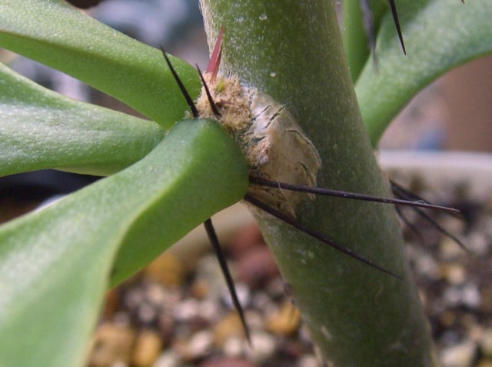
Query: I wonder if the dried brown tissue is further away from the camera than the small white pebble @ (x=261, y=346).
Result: no
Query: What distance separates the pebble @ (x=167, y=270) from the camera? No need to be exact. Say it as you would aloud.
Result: sixteen centimetres
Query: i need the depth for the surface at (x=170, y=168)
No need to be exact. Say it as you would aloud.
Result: seven centimetres
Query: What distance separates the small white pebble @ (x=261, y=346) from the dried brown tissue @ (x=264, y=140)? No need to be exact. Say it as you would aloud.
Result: seven centimetres
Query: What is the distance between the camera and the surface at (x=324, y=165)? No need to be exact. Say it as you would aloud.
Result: eight centimetres
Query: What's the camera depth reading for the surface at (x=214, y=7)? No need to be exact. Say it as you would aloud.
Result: eight centimetres
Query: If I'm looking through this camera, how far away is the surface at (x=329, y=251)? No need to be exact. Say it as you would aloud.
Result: eight centimetres
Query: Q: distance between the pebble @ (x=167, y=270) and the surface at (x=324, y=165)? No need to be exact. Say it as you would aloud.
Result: eight centimetres
